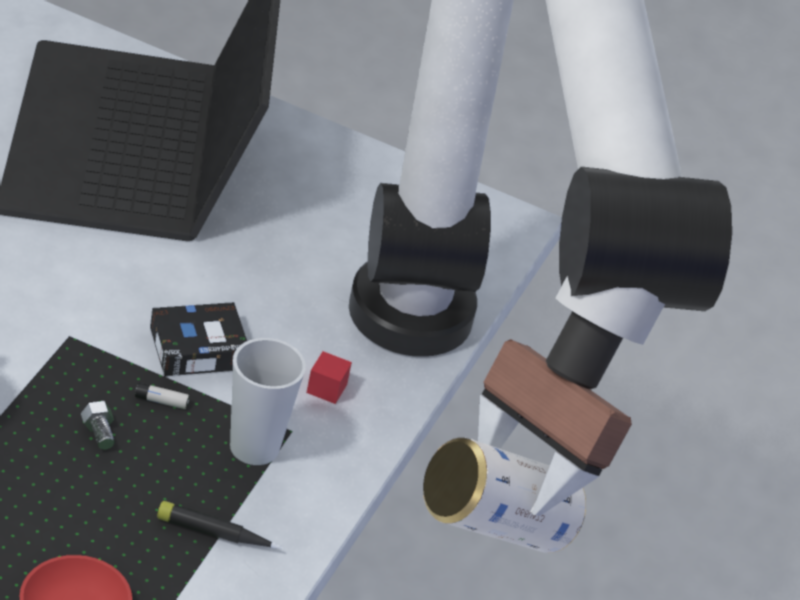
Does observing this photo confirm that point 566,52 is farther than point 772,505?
No

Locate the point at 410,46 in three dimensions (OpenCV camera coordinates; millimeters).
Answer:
(20, -474, 3988)

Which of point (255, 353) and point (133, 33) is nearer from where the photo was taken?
point (255, 353)

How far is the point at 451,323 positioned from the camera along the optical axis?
7.086ft

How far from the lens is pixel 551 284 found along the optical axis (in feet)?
11.615

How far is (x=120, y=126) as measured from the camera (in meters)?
2.344

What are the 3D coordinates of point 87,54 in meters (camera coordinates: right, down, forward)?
(-0.356, -0.280, 2.434)

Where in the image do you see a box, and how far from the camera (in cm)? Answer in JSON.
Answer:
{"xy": [196, 337], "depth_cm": 209.1}

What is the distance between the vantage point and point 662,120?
1631mm

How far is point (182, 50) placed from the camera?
12.653 feet

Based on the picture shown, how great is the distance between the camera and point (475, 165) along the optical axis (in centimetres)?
207.4

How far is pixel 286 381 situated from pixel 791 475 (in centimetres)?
148.9

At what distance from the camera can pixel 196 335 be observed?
82.41 inches

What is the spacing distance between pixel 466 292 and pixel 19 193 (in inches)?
18.86

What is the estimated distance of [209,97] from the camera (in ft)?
7.915

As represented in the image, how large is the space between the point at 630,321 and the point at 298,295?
67.7cm

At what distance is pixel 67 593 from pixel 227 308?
15.19 inches

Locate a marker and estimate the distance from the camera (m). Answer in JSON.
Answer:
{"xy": [211, 525], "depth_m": 1.930}
